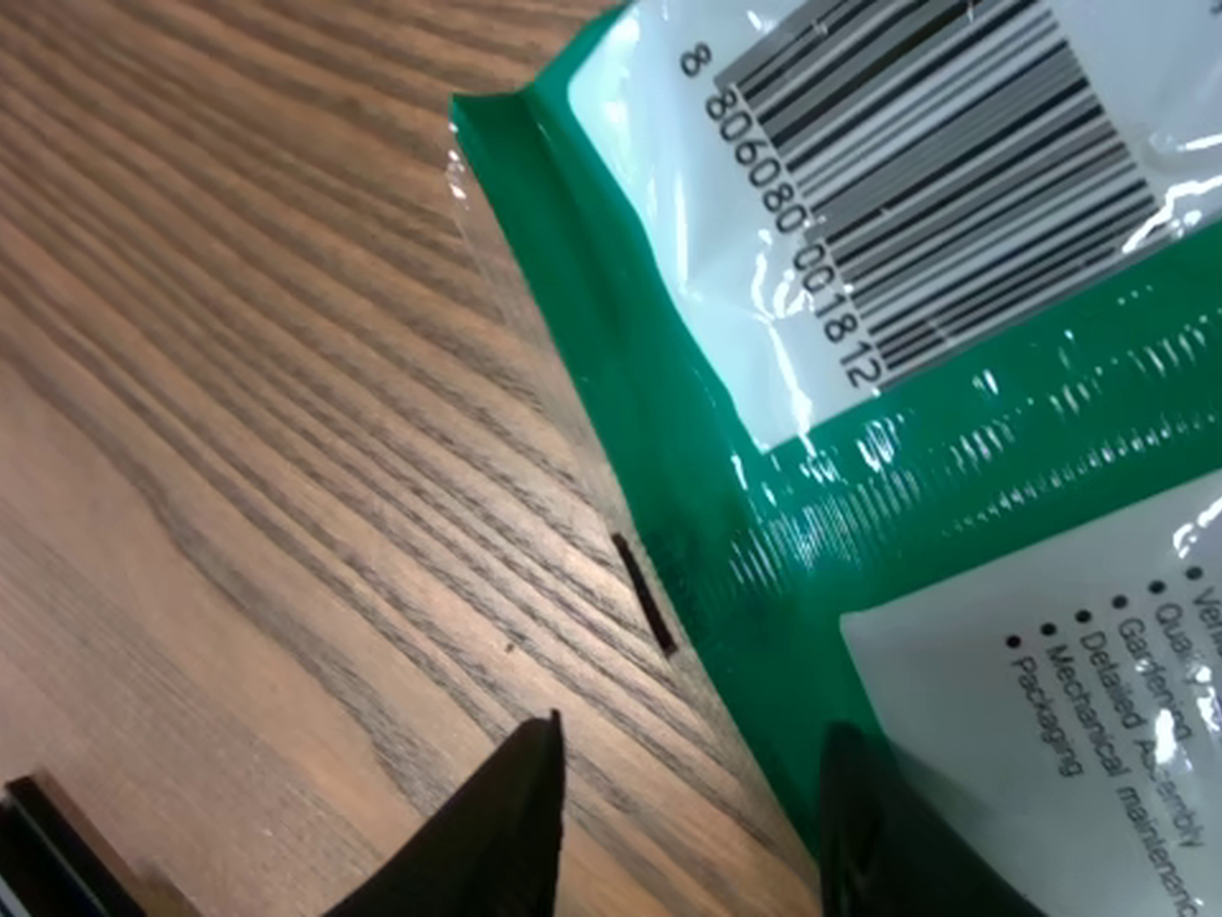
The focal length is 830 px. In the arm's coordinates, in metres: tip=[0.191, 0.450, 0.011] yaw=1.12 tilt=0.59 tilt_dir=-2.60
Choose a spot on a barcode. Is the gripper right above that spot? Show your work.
Barcode: pixel (920, 100)
Going straight down, the gripper lands at: (766, 693)
Offset right in the image ≈ 0.019 m
Offset up in the image ≈ 0.075 m
Image right, in the arm's axes = (cos(yaw), sin(yaw)) = (cos(1.12), sin(1.12)) = (0.436, 0.900)
Image up, in the arm's axes = (-sin(yaw), cos(yaw)) = (-0.900, 0.436)
Move = offset right × image right + offset up × image up = 0.019 × (0.436, 0.900) + 0.075 × (-0.900, 0.436) = (-0.059, 0.050) m
Goal = tip + move = (0.191, 0.450) + (-0.059, 0.050) = (0.132, 0.500) m
Length of the move = √((-0.059)² + 0.050²) = 0.077 m
Lined up (within 0.02 m)? 0.077 ≥ 0.02, so no
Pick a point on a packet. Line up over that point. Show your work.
Packet: pixel (1022, 278)
Going straight down, the gripper lands at: (766, 693)
Offset right in the image ≈ 0.031 m
Offset up in the image ≈ 0.055 m
Image right, in the arm's axes = (cos(yaw), sin(yaw)) = (cos(1.12), sin(1.12)) = (0.436, 0.900)
Image up, in the arm's axes = (-sin(yaw), cos(yaw)) = (-0.900, 0.436)
Move = offset right × image right + offset up × image up = 0.031 × (0.436, 0.900) + 0.055 × (-0.900, 0.436) = (-0.036, 0.052) m
Goal = tip + move = (0.191, 0.450) + (-0.036, 0.052) = (0.155, 0.502) m
Length of the move = √((-0.036)² + 0.052²) = 0.063 m
Lined up to begin with (within 0.02 m)? 0.063 ≥ 0.02, so no
